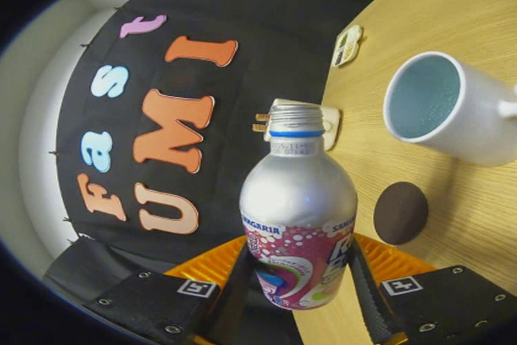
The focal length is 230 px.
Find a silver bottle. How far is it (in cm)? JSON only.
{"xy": [298, 205], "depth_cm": 9.5}
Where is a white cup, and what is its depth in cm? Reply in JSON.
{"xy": [477, 132], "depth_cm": 7.8}
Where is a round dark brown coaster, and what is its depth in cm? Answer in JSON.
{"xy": [400, 209], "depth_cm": 19.4}
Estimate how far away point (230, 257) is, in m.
0.11
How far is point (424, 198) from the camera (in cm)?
16.7
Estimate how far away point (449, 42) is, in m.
0.15
